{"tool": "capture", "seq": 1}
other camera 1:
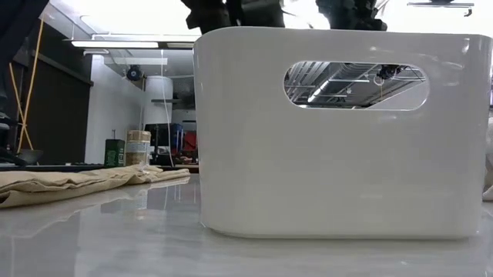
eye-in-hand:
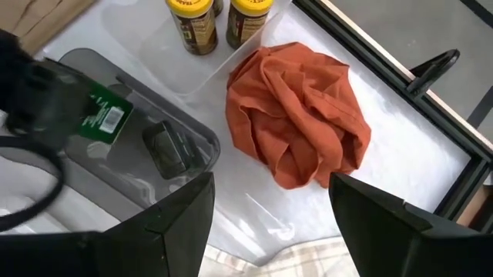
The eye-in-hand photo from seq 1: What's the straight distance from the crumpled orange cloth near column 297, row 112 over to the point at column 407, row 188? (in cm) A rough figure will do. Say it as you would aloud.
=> twenty-two centimetres
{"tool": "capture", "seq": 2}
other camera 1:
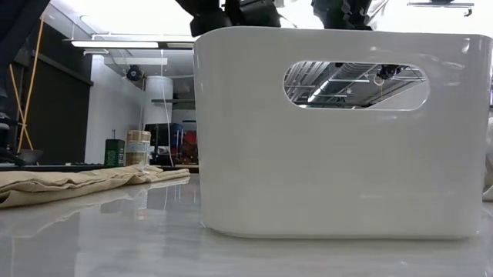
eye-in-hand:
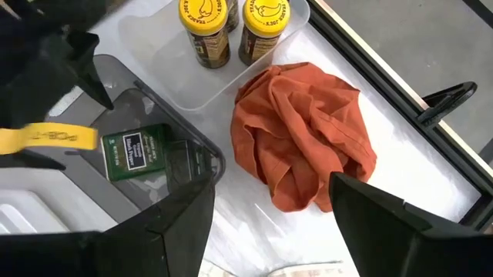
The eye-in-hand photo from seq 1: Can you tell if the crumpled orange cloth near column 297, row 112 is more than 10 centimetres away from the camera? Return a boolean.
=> true
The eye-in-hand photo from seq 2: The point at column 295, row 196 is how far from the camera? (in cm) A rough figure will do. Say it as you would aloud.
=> thirty-one centimetres
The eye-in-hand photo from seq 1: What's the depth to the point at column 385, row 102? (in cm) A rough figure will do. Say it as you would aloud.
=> thirty-eight centimetres
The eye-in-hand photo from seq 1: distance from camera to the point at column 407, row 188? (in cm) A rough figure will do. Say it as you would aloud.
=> thirty-six centimetres
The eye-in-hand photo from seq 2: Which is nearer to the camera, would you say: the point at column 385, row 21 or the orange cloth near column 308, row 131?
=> the orange cloth near column 308, row 131
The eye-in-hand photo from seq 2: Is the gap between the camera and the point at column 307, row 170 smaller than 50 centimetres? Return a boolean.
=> true
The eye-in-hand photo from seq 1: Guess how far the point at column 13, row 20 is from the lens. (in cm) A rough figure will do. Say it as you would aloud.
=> thirty-three centimetres
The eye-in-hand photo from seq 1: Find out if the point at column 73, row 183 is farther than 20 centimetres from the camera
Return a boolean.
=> true
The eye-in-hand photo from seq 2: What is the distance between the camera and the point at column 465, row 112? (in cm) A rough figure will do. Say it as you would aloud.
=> one hundred thirty-two centimetres
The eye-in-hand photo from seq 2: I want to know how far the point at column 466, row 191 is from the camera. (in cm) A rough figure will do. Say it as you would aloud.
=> thirty-six centimetres
